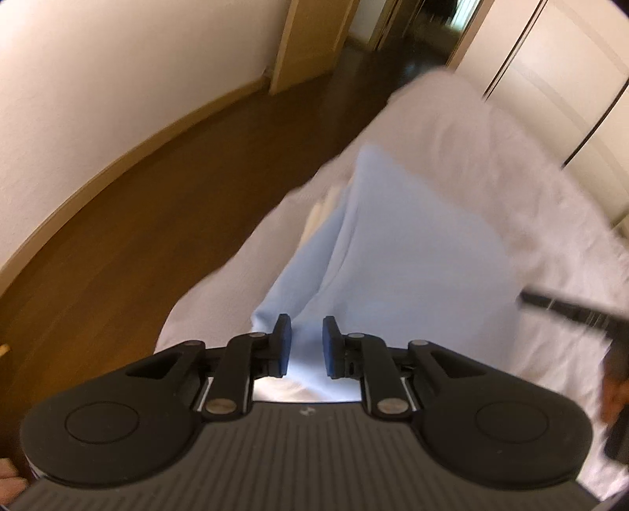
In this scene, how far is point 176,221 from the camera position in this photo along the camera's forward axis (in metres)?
1.01

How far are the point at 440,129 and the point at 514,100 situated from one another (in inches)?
59.38

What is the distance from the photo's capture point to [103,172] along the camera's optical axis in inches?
37.00

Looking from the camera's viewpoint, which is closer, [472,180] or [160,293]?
[472,180]

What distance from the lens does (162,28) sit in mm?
727

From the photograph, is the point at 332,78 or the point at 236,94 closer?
the point at 236,94

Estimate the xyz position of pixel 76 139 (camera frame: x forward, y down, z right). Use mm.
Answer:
(727, -395, -801)

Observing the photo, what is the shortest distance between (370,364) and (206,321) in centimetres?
18.3

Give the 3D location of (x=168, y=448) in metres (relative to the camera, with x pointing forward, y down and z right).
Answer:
(0.044, 0.038, -0.027)

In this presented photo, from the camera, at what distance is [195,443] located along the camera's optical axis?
47 mm

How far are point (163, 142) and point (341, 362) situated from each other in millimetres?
1376

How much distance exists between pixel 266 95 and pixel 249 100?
0.434 feet

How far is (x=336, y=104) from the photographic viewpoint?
168.6 centimetres

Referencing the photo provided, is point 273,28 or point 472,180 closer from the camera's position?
point 472,180

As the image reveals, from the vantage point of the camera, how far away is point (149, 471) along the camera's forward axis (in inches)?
1.45

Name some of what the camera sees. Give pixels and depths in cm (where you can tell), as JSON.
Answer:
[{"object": "little cream-white cloth", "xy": [321, 207]}, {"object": "pale blue garment", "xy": [392, 256]}, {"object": "white bed", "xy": [512, 165], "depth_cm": 54.1}]

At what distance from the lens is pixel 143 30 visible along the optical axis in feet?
2.18

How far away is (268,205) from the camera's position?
115.6cm
